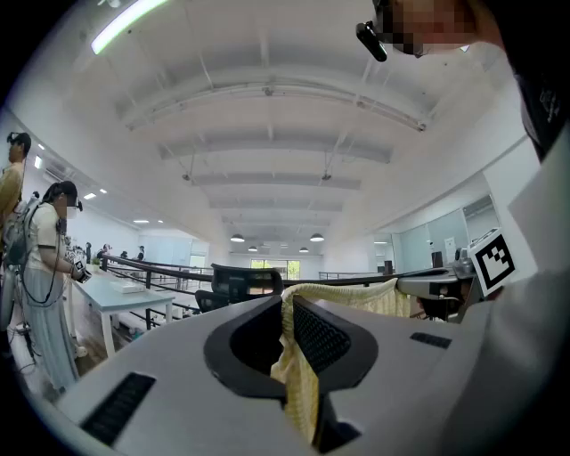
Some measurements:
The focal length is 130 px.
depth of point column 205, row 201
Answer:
16.4 feet or so.
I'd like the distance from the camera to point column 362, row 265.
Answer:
Roughly 14.8 feet from the viewpoint.
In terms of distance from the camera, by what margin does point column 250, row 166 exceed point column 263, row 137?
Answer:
Looks like 3.4 feet.
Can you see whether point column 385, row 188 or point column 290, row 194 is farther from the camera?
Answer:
Point column 290, row 194, by depth.
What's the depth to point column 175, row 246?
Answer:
Somewhere near 17.5 feet.
